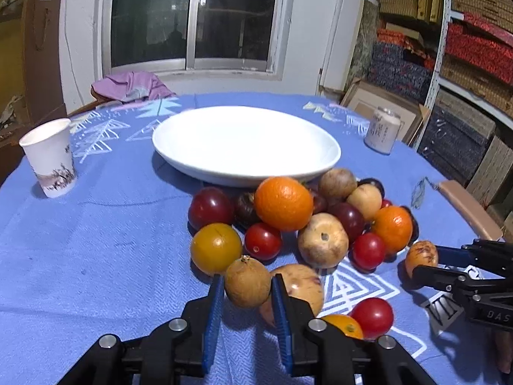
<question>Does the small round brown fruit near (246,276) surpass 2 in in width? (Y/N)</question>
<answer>N</answer>
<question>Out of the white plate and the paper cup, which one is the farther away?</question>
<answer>white plate</answer>
